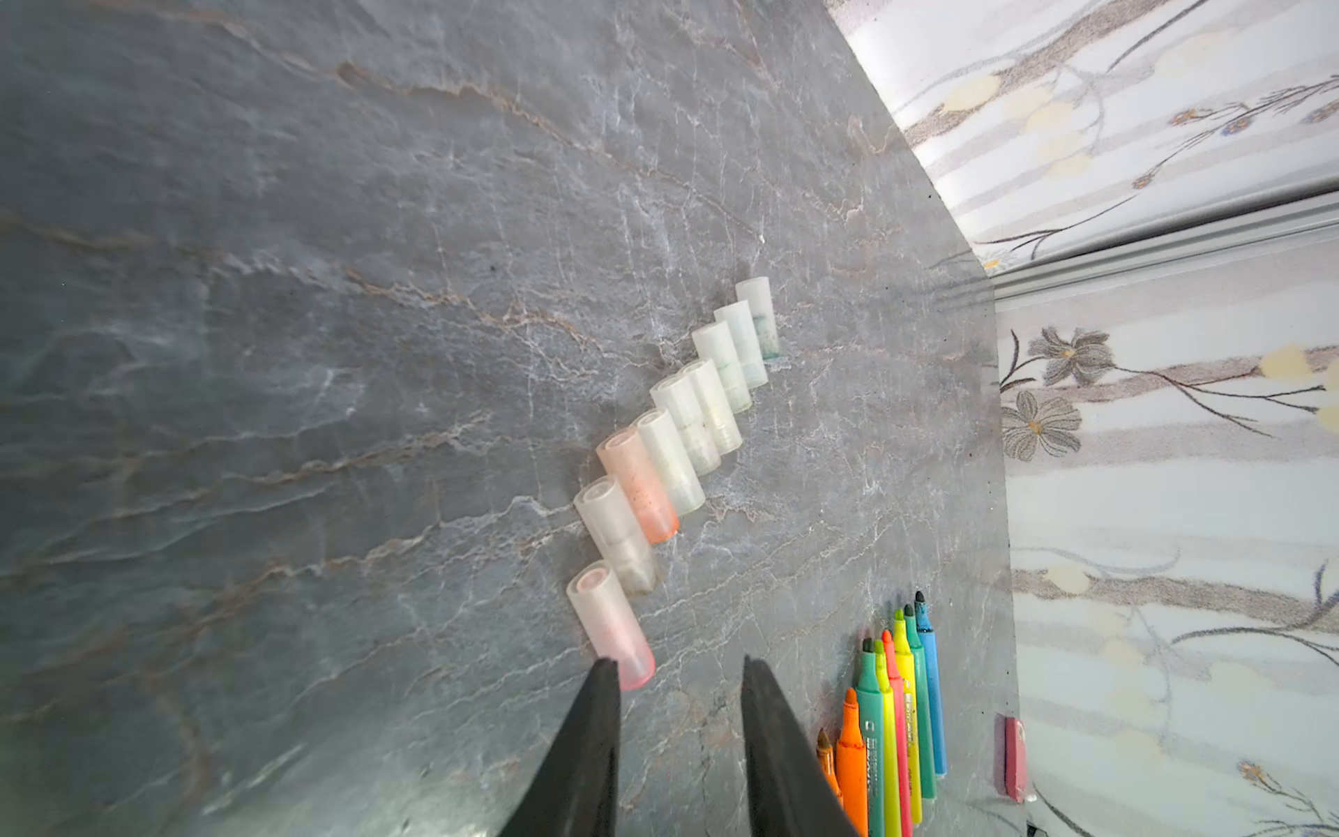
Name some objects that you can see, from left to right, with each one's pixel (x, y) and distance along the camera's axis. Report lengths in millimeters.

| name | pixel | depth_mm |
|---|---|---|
| white translucent plastic tube | [596, 594] | 139 |
| white translucent plastic tube | [607, 513] | 142 |
| white translucent plastic tube | [659, 432] | 162 |
| white translucent plastic tube | [675, 394] | 171 |
| white translucent plastic tube | [714, 342] | 191 |
| white translucent plastic tube | [720, 420] | 186 |
| white translucent plastic tube | [738, 316] | 202 |
| white translucent plastic tube | [755, 291] | 215 |
| orange marker | [851, 760] | 247 |
| teal marker | [869, 695] | 267 |
| yellow marker | [904, 657] | 305 |
| blue marker | [925, 632] | 339 |
| pink eraser | [1016, 777] | 510 |

